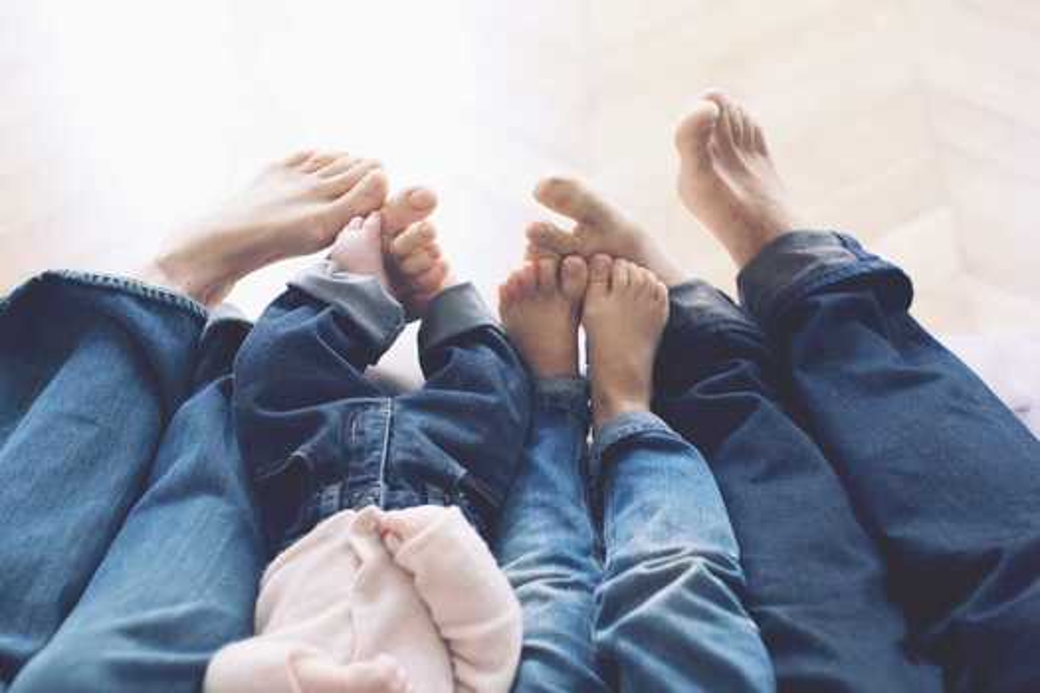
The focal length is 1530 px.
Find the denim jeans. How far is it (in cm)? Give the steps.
Pixel: (369, 426)
Endpoints: (234, 398), (527, 414)
Size in the image = √((527 - 234)² + (414 - 398)²) = 293 px
Real size ≈ 25.7 cm
Distance = focal length · real size / size in the image = 1530 · 25.7 / 293 = 134.2 cm
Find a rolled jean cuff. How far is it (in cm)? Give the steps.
Pixel: (813, 272)
Endpoints: (737, 278), (898, 268)
Size in the image = √((898 - 737)² + (278 - 268)²) = 161 px
Real size ≈ 15.2 cm
Distance = focal length · real size / size in the image = 1530 · 15.2 / 161 = 144.4 cm
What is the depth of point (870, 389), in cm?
133.9
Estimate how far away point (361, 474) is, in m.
1.290
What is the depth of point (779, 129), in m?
1.851
